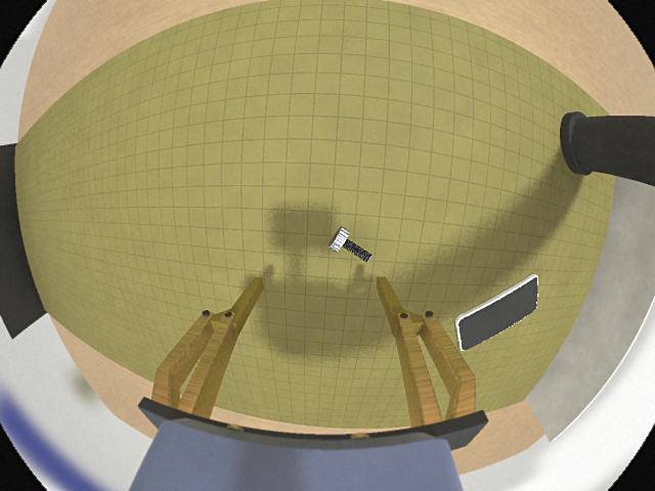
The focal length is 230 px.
<question>Tell me the distance from the viewpoint to the bolt located at [348, 244]. Report lengths in cm.</question>
<answer>21.5</answer>
<question>What's the range from the camera to the phone located at [497, 313]? Report lengths in cm.</question>
<answer>24.1</answer>
<question>What is the depth value of the surface at [103, 300]? Report lengths in cm.</question>
<answer>29.6</answer>
<question>What is the true 3D distance from the surface at [103, 300] to the bolt located at [348, 244]? Report lengths in cm.</question>
<answer>48.0</answer>
<question>From the camera's point of view, is the surface at [172, 295] more than 37 centimeters away?</question>
<answer>no</answer>
<question>Checking: how far is the surface at [374, 396] from my camera right now? Report lengths in cm.</question>
<answer>30.8</answer>
